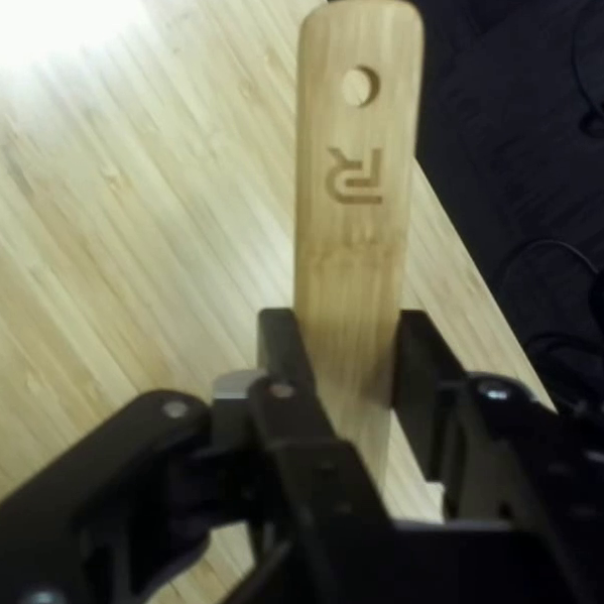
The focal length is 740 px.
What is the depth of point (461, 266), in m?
0.307
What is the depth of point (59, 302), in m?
0.272
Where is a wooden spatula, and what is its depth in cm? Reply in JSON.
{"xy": [362, 32], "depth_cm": 14.6}
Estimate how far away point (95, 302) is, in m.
0.275
